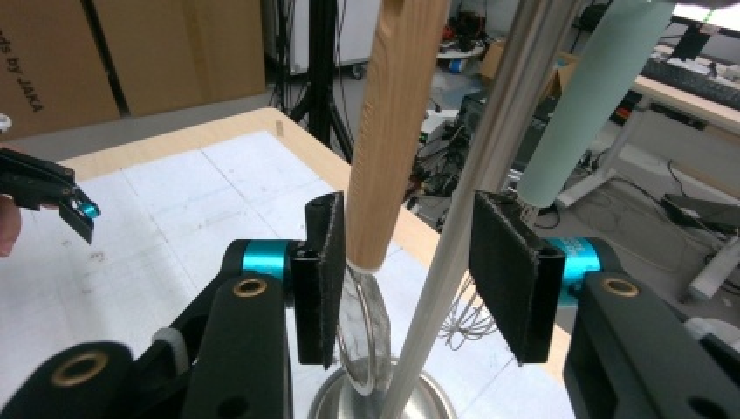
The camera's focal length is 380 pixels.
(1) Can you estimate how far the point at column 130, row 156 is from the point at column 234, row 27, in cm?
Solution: Straight line: 156.2 centimeters.
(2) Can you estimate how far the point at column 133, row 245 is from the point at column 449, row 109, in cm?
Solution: Straight line: 215.9 centimeters.
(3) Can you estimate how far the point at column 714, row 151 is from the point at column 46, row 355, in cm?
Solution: Straight line: 274.8 centimeters.
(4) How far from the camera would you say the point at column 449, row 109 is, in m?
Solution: Close to 2.387 meters.
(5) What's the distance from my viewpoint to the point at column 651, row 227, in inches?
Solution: It's 66.9 inches away.
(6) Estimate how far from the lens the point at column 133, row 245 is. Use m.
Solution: The camera is 0.505 meters from the point at column 133, row 245.
